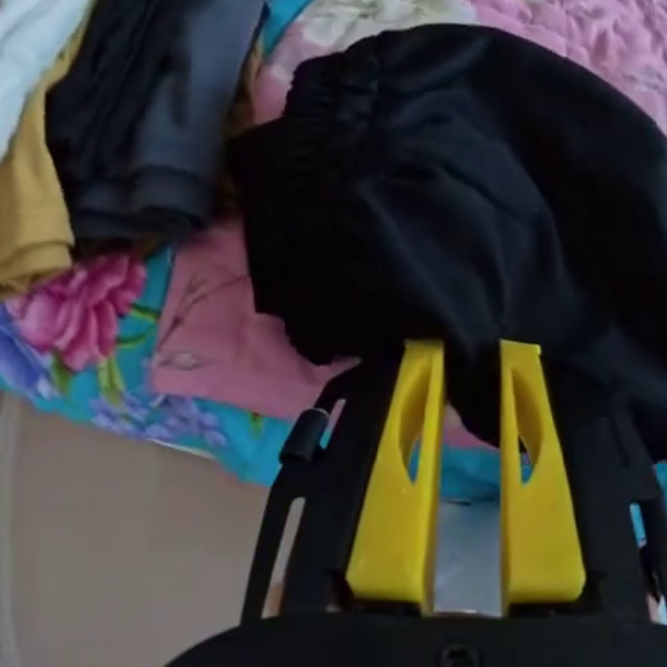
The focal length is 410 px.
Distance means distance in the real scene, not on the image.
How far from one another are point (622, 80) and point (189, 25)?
0.425 m

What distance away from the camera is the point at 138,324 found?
282mm

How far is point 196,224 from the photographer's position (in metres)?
0.248

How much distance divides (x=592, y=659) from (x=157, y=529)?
0.997 metres

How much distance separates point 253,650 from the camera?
0.051 metres

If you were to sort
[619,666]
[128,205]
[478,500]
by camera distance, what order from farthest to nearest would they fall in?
1. [478,500]
2. [128,205]
3. [619,666]

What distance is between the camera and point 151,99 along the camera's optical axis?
242 mm

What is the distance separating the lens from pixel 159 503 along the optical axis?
858 mm

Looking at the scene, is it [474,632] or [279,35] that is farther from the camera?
[279,35]

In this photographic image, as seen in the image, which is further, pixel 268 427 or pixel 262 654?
pixel 268 427

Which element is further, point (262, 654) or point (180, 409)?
point (180, 409)

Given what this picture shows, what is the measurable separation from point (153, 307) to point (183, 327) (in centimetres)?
3.2

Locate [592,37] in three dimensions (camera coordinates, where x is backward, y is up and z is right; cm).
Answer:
(-34.2, 36.5, 27.4)

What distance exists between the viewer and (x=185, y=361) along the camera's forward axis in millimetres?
267

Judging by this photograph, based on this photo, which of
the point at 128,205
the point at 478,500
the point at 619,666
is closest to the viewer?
the point at 619,666

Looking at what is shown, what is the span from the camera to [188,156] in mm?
235

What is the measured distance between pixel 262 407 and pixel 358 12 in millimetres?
369

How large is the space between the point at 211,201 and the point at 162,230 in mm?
37

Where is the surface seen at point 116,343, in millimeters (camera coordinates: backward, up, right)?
(-292, -7, -161)

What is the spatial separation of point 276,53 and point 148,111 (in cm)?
14.0

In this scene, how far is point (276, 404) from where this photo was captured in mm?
270

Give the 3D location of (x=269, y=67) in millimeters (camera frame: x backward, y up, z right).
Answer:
(-309, 217, -68)

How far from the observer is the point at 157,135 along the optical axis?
235mm
